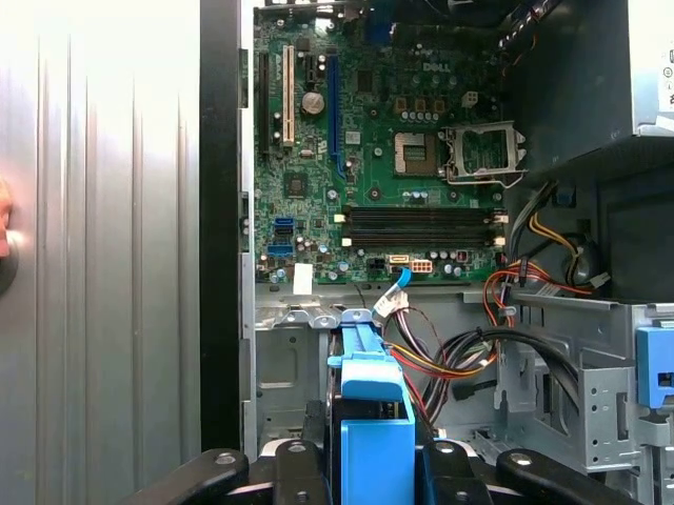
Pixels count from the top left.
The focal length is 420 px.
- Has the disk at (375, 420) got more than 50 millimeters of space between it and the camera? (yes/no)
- Yes.
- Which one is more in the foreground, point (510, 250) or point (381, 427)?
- Point (381, 427).
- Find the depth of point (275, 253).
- Approx. 361 millimeters.
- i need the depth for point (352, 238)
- Approx. 369 millimeters.
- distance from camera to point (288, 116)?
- Approx. 361 millimeters.
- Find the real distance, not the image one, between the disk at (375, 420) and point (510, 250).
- Approx. 314 millimeters.
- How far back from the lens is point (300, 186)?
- Approx. 369 millimeters.
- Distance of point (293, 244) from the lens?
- Approx. 366 millimeters.
